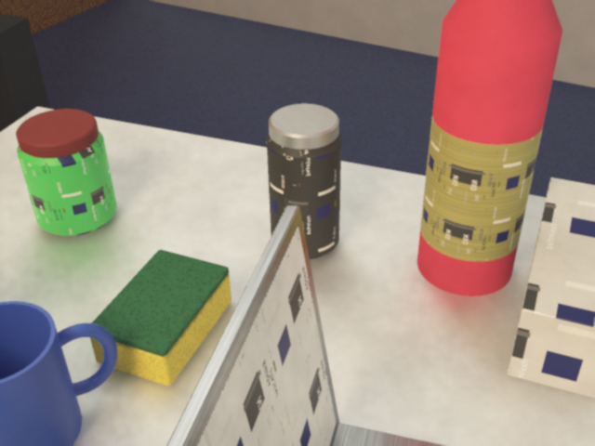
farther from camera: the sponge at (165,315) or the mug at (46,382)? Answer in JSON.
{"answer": "sponge"}
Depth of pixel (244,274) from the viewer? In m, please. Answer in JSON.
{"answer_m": 0.668}
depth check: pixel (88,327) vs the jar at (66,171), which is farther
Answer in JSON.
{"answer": "jar at (66,171)"}
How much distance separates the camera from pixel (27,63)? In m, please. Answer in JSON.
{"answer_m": 2.480}
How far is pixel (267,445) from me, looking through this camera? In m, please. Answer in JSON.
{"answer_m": 0.369}
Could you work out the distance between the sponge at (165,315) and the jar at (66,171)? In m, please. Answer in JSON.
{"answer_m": 0.195}
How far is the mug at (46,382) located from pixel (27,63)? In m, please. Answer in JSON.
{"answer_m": 2.251}
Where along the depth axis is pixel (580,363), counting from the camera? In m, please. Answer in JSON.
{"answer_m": 0.529}
